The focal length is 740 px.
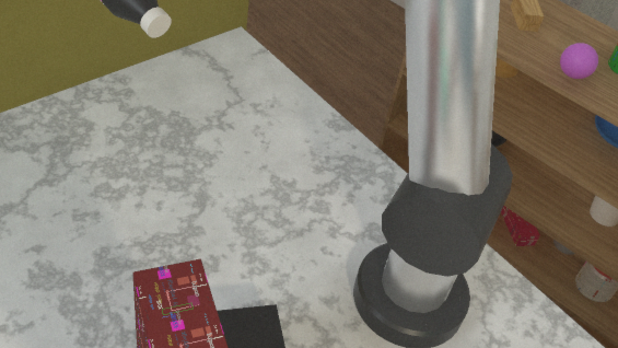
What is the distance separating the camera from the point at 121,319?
0.83 meters

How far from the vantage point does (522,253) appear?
1.72 meters

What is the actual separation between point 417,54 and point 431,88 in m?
0.03

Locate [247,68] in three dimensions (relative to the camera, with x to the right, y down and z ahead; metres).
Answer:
(-0.098, -0.168, 1.166)

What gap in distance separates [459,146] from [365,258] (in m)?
0.26

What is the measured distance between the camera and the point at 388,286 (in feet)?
2.79

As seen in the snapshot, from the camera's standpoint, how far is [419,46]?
0.63m

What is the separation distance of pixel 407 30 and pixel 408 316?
35.5 centimetres

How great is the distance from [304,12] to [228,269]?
2099 millimetres

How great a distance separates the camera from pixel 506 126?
1.53 metres

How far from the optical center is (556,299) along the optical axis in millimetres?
1644

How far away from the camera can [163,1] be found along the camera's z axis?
109.1 cm

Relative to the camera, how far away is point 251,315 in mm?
795

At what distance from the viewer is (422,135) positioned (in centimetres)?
68.3

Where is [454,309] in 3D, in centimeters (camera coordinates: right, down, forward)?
(16.8, 15.6, 85.9)

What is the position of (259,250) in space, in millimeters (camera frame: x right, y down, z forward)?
(-62, 95, 923)
